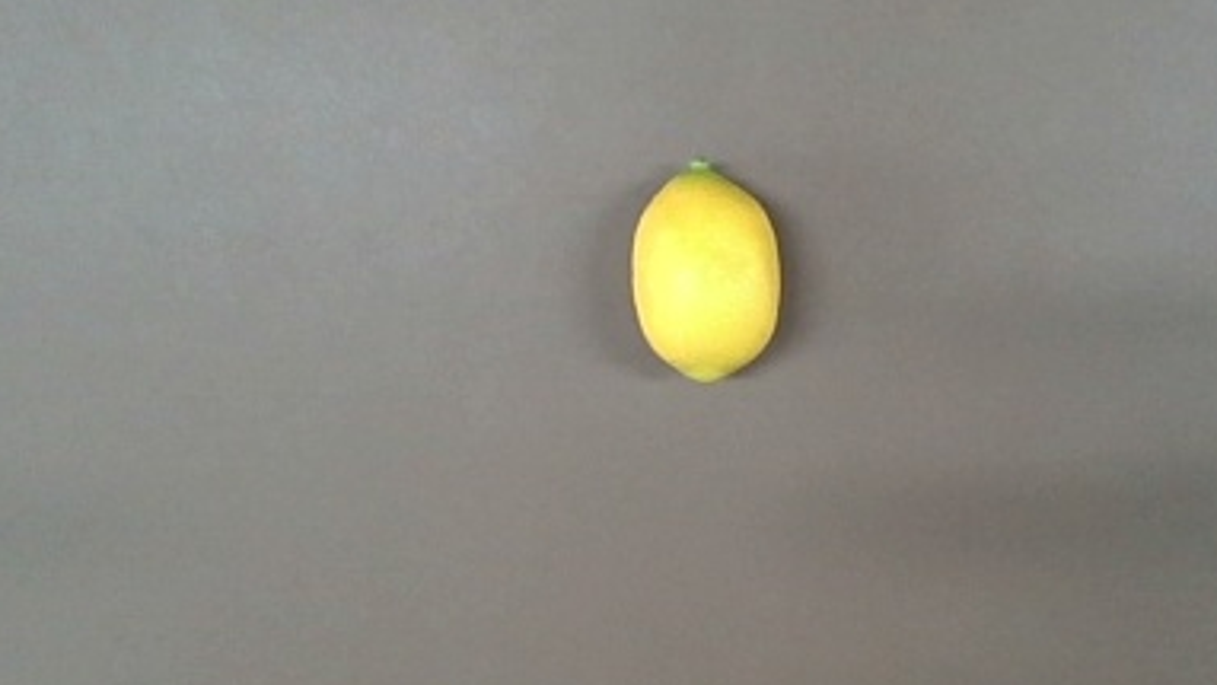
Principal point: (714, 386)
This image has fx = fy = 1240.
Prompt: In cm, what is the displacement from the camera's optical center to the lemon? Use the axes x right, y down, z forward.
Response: -0.2, -5.0, 50.2

